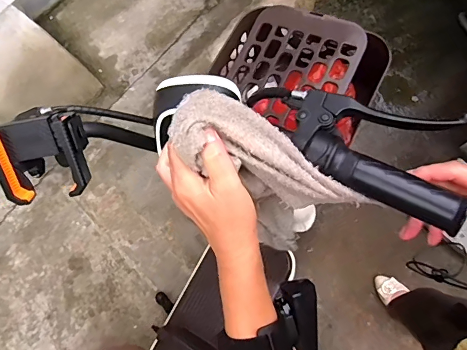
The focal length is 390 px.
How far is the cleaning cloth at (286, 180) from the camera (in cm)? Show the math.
Edge pixels: (199, 89), (356, 205)
Actual span ≈ 19.7 cm
Apparent span = √((356 − 199)² + (205 − 89)²) = 195 px
Depth = focal length × actual span / apparent span = 390 × 19.7 / 195 = 39.4 cm
